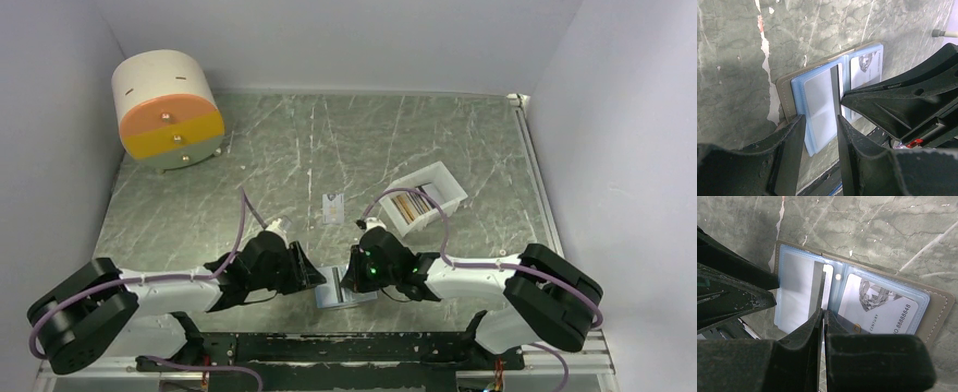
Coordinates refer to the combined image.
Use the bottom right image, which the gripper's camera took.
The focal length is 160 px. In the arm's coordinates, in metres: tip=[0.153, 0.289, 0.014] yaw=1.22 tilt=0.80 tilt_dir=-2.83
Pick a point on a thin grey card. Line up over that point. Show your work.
Thin grey card: at (819, 288)
Spot straight below the gripper: (830, 309)
Gap right in the image ≈ -0.009 m
Gap up in the image ≈ 0.021 m
Image right, in the arm's axes = (cos(yaw), sin(yaw)) = (cos(1.22), sin(1.22)) = (0.344, 0.939)
Image up, in the arm's axes = (-sin(yaw), cos(yaw)) = (-0.939, 0.344)
Move = gap right × image right + gap up × image up = -0.009 × (0.344, 0.939) + 0.021 × (-0.939, 0.344) = (-0.023, -0.001) m
Goal = tip + move = (0.153, 0.289) + (-0.023, -0.001) = (0.130, 0.288) m
Distance to move = √((-0.023)² + (-0.001)²) = 0.023 m
Lined up to begin with (within 0.02 m)? 0.023 ≥ 0.02, so no
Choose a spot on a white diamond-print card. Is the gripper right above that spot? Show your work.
White diamond-print card: at (876, 306)
Spot straight below the gripper: (830, 309)
Gap right in the image ≈ 0.045 m
Gap up in the image ≈ 0.014 m
Image right, in the arm's axes = (cos(yaw), sin(yaw)) = (cos(1.22), sin(1.22)) = (0.344, 0.939)
Image up, in the arm's axes = (-sin(yaw), cos(yaw)) = (-0.939, 0.344)
Move = gap right × image right + gap up × image up = 0.045 × (0.344, 0.939) + 0.014 × (-0.939, 0.344) = (0.002, 0.047) m
Goal = tip + move = (0.153, 0.289) + (0.002, 0.047) = (0.155, 0.336) m
Distance to move = √(0.002² + 0.047²) = 0.047 m
Lined up (within 0.02 m)? 0.047 ≥ 0.02, so no
